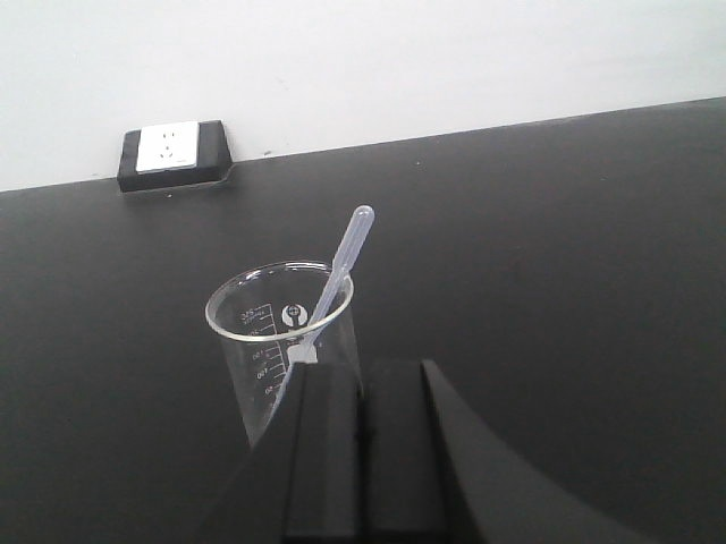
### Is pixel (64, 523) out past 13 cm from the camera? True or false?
true

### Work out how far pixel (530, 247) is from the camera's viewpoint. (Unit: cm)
50.1 cm

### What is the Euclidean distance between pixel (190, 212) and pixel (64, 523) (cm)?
44.8 cm

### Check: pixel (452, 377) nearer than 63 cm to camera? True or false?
true

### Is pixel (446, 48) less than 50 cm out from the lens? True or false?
false

